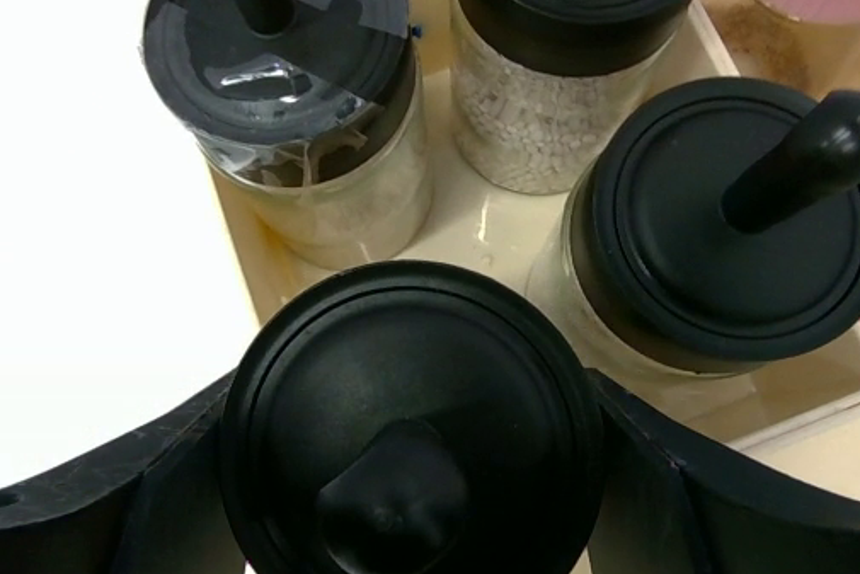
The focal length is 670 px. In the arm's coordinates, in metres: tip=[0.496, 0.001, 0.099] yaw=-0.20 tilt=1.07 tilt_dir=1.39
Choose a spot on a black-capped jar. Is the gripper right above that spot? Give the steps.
Black-capped jar: at (409, 392)
Spot straight below the gripper: (416, 380)
Error right in the image: about 0.002 m
Error up in the image: about -0.005 m
Image right, in the arm's axes = (cos(yaw), sin(yaw)) = (cos(-0.20), sin(-0.20)) = (0.980, -0.199)
Image up, in the arm's axes = (-sin(yaw), cos(yaw)) = (0.199, 0.980)
Move = error right * image right + error up * image up = 0.002 * (0.980, -0.199) + (-0.005) * (0.199, 0.980) = (0.001, -0.005) m
New position = tip + move = (0.496, 0.001) + (0.001, -0.005) = (0.497, -0.004) m
Distance to move = sqrt(0.001^2 + (-0.005)^2) = 0.005 m
Lined up (within 0.02 m)? 0.005 < 0.02, so yes
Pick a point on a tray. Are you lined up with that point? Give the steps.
Tray: at (816, 402)
Spot straight below the gripper: (416, 380)
Error right in the image: about 0.104 m
Error up in the image: about -0.003 m
Image right, in the arm's axes = (cos(yaw), sin(yaw)) = (cos(-0.20), sin(-0.20)) = (0.980, -0.199)
Image up, in the arm's axes = (-sin(yaw), cos(yaw)) = (0.199, 0.980)
Move = error right * image right + error up * image up = 0.104 * (0.980, -0.199) + (-0.003) * (0.199, 0.980) = (0.101, -0.024) m
New position = tip + move = (0.496, 0.001) + (0.101, -0.024) = (0.597, -0.023) m
Distance to move = sqrt(0.101^2 + (-0.024)^2) = 0.104 m
Lined up (within 0.02 m)? 0.104 >= 0.02, so no
